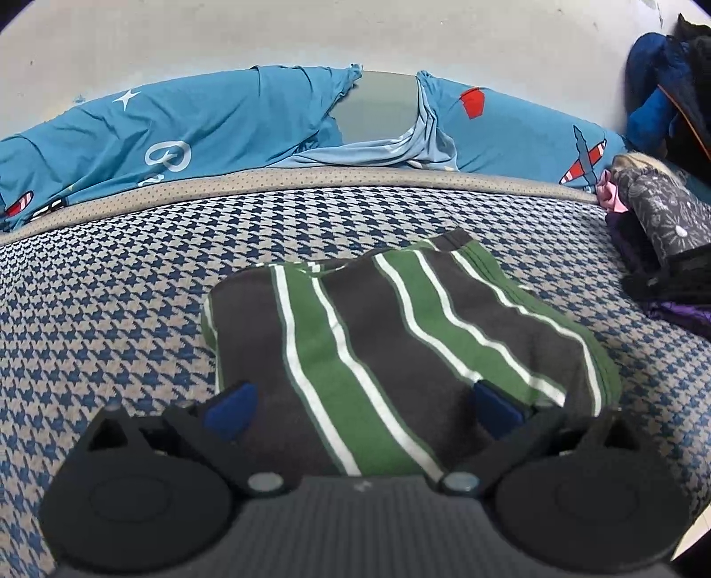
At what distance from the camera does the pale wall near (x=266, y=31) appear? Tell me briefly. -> Measured from the camera, the pale wall near (x=266, y=31) is 37.2 cm away.
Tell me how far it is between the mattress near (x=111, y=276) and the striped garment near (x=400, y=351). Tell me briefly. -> Between the mattress near (x=111, y=276) and the striped garment near (x=400, y=351), the distance is 28.8 cm.
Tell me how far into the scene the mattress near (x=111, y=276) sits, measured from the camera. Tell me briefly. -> The mattress near (x=111, y=276) has a depth from the camera of 26.1 cm.
